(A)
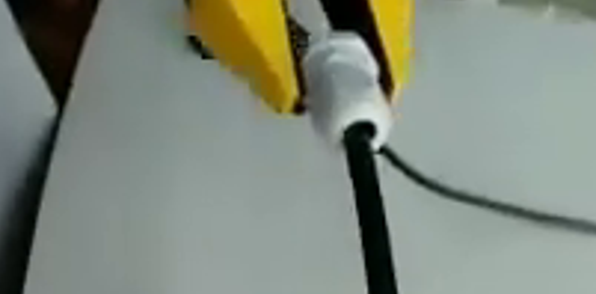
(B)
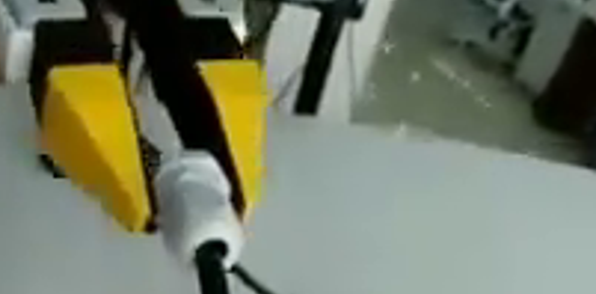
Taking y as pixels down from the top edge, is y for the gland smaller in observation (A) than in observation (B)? yes
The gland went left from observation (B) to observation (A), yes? no
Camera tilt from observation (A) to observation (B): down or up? up
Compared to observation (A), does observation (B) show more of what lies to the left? no
